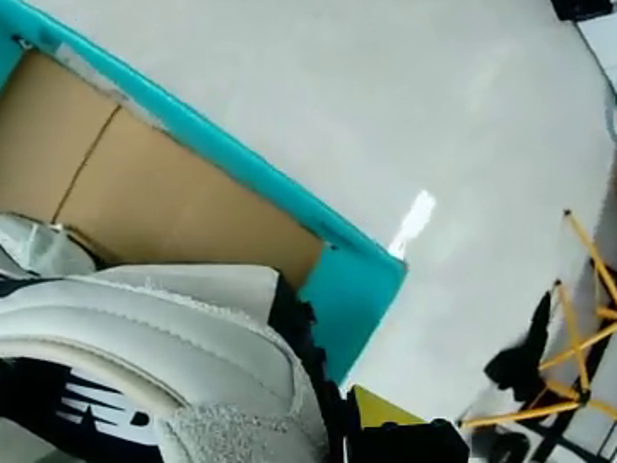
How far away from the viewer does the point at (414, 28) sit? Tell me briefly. From the lens, the point at (414, 28) is about 4.1 ft away.
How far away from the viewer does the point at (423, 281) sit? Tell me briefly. From the lens, the point at (423, 281) is about 4.4 ft away.
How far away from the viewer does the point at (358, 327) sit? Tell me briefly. From the lens, the point at (358, 327) is about 0.8 ft away.
